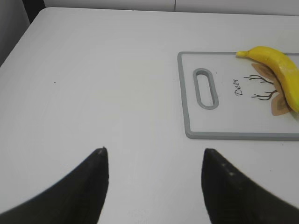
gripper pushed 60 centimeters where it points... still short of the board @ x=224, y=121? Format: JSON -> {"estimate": false}
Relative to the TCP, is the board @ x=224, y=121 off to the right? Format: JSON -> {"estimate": true}
